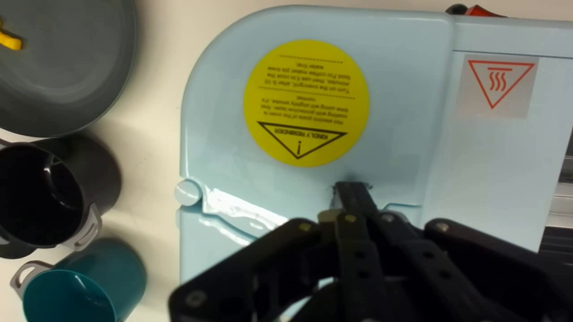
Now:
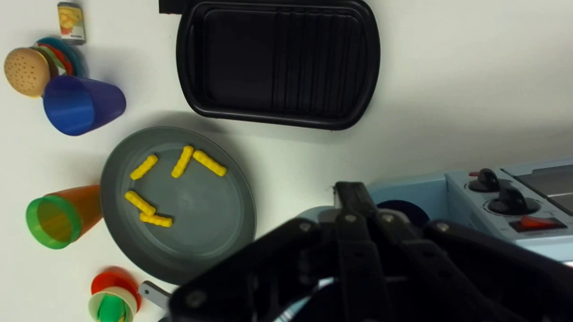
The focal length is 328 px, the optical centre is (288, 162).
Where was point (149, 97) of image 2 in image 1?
out of view
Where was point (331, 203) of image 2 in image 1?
[239, 69]
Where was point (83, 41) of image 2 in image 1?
out of view
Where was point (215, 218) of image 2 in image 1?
[84, 56]
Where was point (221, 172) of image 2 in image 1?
out of view
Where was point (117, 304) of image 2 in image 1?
out of view
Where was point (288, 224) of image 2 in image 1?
on the gripper
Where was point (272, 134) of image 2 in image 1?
out of view
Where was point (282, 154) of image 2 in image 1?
out of view
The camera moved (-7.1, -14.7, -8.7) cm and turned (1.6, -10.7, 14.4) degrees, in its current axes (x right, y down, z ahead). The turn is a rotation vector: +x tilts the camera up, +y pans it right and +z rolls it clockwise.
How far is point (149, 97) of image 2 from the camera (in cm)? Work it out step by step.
In image 1: out of view, so can't triangulate
Depth by eye ~ 49.0 cm
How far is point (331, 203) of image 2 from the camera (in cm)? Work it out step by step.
In image 1: (239, 69)
Lens distortion: small
Corrected for the turn = (239, 69) rotated by (-1.6, 10.7, -14.4) degrees = (280, 87)
Disparity in y = 87 - 203 = -116 px
Pixels from centre = 87 - 162 = -75 px
Depth = (focal length * move down - pixels from centre * move ahead) / disparity = (328 * (-14.7) - (-75) * (-8.7)) / (-116) = (-4821.6 - 652.5) / (-116) = -5474.1 / (-116) = 47.2 cm
